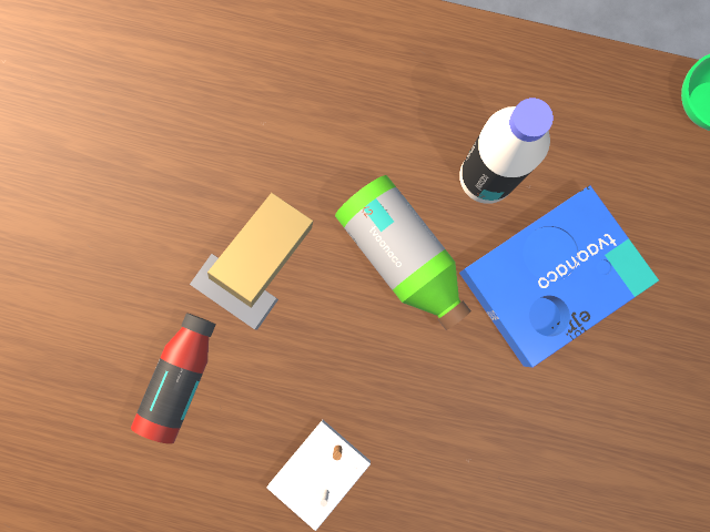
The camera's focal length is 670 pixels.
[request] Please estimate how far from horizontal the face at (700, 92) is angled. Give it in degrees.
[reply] around 1 degree
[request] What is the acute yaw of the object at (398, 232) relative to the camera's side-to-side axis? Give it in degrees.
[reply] around 53 degrees
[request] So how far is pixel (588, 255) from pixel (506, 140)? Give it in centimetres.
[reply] around 17.1 cm
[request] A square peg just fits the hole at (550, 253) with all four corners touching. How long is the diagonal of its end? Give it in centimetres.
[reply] around 5.3 cm
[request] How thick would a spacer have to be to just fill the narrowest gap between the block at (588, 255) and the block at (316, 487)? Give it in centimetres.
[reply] around 17.5 cm
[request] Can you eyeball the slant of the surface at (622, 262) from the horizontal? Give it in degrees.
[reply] around 0 degrees
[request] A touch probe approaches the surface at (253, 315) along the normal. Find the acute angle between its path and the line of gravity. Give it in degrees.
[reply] around 0 degrees
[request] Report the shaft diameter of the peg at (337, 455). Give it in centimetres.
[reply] around 0.8 cm
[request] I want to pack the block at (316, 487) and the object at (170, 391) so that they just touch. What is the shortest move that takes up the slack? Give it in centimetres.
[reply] around 9.7 cm
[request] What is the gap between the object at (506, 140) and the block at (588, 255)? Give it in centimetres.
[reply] around 3.7 cm
